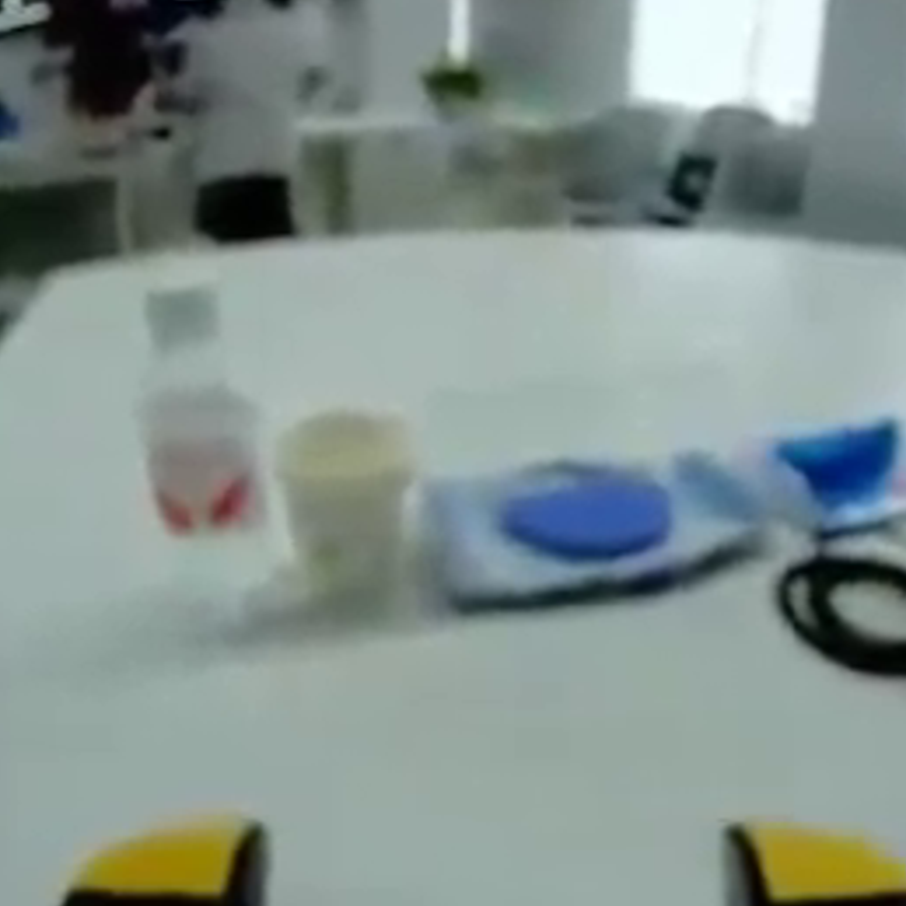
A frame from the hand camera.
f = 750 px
> depth check: the paper cup vs the blue disc, which is farther
Answer in a sentence.
Of the paper cup and the blue disc, the camera is farther from the blue disc.
> Wider than 2.4 centimetres? I mean the paper cup. Yes or no?
yes
> What is the true length of the paper cup, not its size in pixels? Roughly is fine. Answer in a sentence.
Measured end to end, the paper cup is approximately 10 centimetres.
